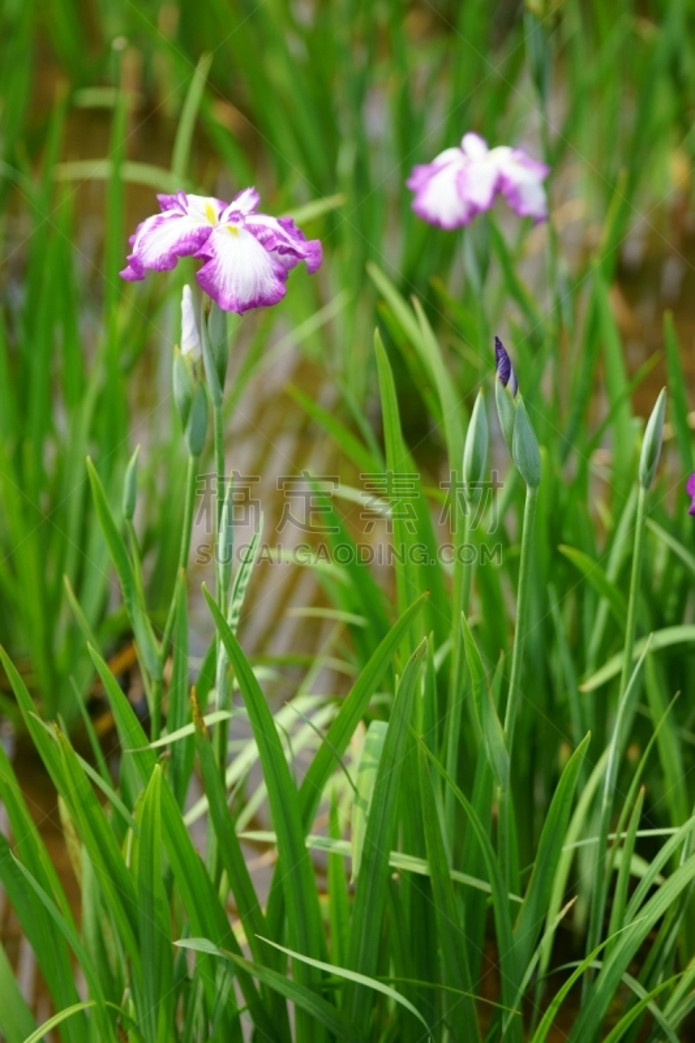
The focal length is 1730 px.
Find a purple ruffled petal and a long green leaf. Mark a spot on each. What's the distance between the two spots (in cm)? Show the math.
Purple ruffled petal: at (171, 234), depth ~ 115.5 cm
Long green leaf: at (380, 844), depth ~ 116.8 cm
Offset across the image ~ 43.2 cm
Depth offset = 116.8 - 115.5 = 1.3 cm
Straight-line distance = sqrt(offset across the image**2 + depth offset**2) = sqrt(43.2**2 + 1.3**2) = 43.2 cm
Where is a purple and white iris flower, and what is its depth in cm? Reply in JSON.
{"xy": [223, 248], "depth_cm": 113.2}
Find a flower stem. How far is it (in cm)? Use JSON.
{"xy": [518, 677], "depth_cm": 116.1}
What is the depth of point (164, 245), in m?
1.15
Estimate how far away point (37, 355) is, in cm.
174.7
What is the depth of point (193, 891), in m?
1.18
